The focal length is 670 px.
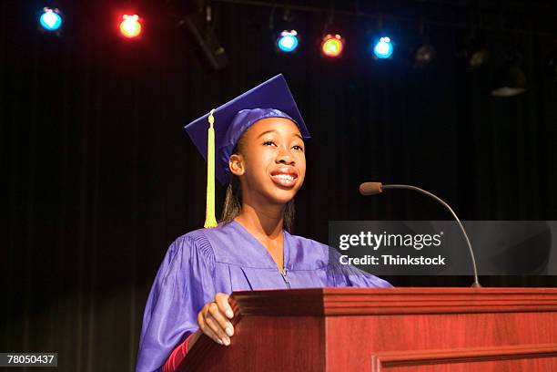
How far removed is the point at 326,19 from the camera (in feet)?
17.1

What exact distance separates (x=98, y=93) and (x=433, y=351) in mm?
4260

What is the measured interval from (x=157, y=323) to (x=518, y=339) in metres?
0.86

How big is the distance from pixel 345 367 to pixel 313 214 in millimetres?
4343

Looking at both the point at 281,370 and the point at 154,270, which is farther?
the point at 154,270

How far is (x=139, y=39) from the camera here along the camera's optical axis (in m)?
4.95

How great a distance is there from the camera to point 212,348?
1.35 metres

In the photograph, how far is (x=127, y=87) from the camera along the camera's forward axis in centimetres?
500

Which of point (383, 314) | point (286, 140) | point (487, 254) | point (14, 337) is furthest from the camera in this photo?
point (487, 254)

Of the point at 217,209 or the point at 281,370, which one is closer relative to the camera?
the point at 281,370

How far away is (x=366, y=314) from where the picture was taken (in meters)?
1.04

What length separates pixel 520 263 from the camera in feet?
18.7

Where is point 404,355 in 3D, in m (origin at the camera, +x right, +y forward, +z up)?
(0.20, 1.06, -0.27)

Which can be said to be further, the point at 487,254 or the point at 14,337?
the point at 487,254

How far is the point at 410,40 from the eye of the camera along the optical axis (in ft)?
18.0

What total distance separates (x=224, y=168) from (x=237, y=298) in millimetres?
1075

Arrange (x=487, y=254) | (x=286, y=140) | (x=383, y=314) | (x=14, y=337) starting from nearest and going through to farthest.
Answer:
(x=383, y=314) < (x=286, y=140) < (x=14, y=337) < (x=487, y=254)

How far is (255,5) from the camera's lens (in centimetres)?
506

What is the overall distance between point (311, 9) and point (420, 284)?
2475 mm

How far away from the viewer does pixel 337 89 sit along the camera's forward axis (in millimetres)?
5551

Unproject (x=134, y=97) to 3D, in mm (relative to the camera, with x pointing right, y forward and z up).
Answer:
(-1081, 4992, 665)

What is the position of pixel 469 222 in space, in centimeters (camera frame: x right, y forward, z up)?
(165, 578, -32)

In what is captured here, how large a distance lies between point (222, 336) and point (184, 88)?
403 centimetres
